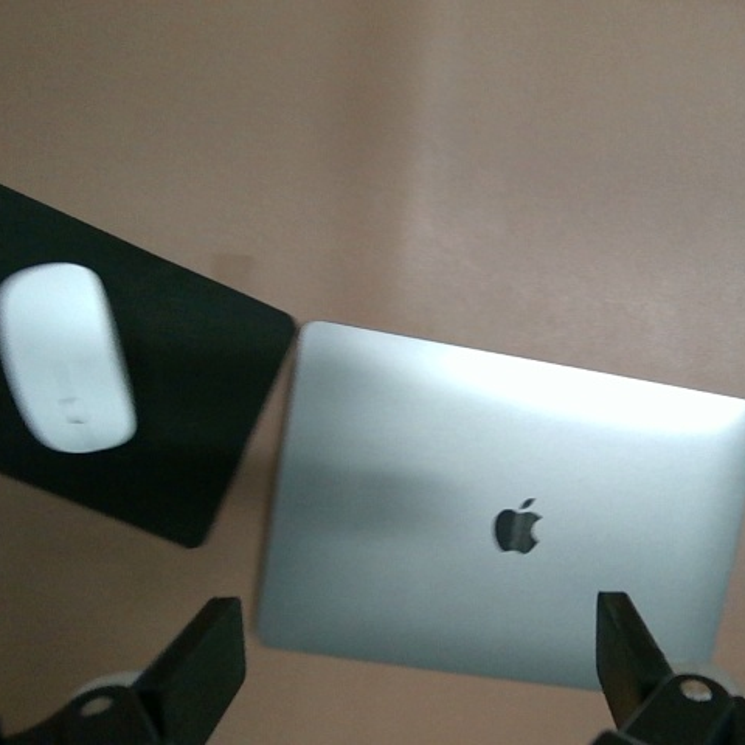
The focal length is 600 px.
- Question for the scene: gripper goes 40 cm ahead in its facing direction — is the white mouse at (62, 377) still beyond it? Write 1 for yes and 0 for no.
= 0
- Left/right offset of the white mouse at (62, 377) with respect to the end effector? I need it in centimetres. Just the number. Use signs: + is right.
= -22.0
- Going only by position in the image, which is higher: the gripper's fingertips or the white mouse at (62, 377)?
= the white mouse at (62, 377)
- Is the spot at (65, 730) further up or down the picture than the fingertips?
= down
